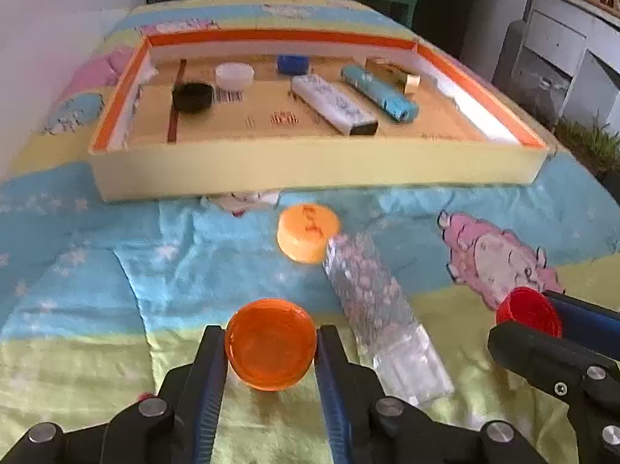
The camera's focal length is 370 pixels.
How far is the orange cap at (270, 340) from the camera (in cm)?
12.5
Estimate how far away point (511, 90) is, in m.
1.276
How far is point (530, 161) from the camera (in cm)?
21.3
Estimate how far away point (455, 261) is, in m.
0.175
